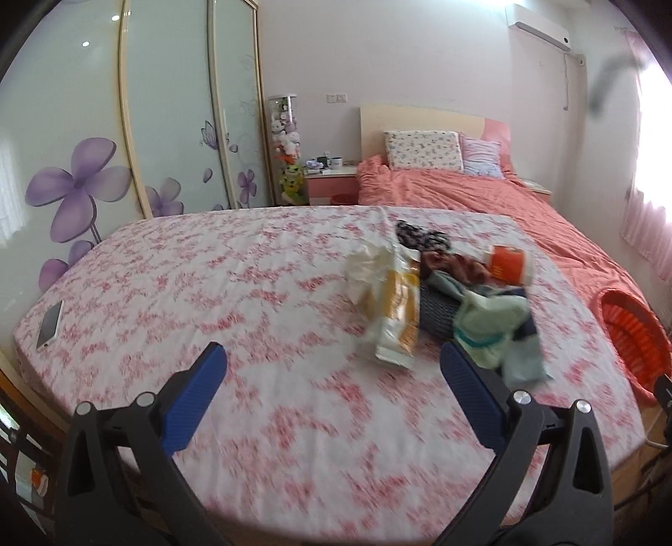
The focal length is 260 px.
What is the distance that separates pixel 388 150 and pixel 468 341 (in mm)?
2004

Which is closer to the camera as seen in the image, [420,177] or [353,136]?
[420,177]

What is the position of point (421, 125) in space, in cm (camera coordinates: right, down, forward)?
(76.1, -130.2, 189.9)

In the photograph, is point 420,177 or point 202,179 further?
point 420,177

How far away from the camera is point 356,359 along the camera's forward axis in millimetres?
239

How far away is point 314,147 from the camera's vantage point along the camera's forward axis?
7.113ft

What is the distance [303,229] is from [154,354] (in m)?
0.34

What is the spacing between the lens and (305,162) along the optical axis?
222.9 centimetres

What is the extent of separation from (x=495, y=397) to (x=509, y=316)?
182mm

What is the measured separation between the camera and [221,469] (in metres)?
0.15

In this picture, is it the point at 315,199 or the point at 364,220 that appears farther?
the point at 315,199

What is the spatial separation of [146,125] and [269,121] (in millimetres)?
1456

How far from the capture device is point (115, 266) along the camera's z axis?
42.2 centimetres

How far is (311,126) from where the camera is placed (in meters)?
2.06

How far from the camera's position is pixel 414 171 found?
182.6 centimetres

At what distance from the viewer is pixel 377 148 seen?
2.04m

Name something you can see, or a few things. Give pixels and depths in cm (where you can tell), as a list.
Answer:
- phone (49,324)
- table (251,294): 32.8 cm
- yellow-and-white snack wrapper (397,318): 24.0 cm

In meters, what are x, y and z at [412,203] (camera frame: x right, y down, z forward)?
(0.415, -0.377, 1.293)
